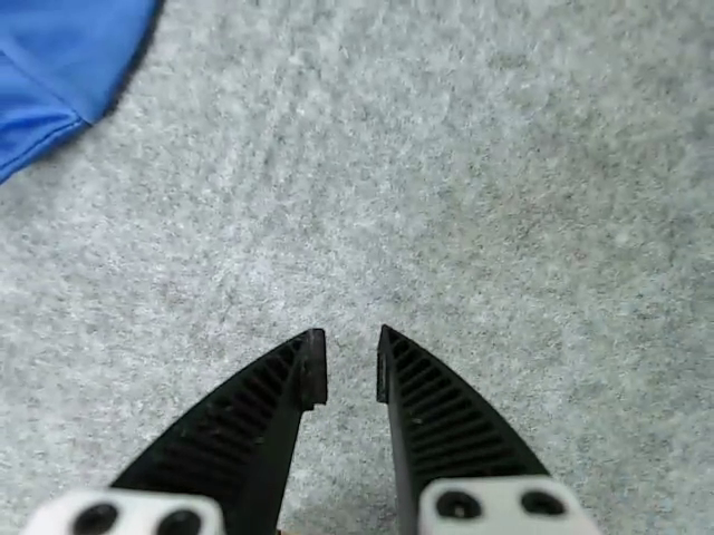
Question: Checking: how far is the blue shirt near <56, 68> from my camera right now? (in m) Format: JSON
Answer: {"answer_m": 0.144}

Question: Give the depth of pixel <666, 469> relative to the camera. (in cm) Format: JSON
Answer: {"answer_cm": 21.8}

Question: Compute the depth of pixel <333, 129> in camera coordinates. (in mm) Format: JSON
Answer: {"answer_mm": 160}

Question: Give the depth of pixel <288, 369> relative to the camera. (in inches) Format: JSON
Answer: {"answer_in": 4.5}

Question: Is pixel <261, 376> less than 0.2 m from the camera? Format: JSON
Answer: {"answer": true}

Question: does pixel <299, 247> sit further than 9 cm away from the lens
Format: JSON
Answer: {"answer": true}

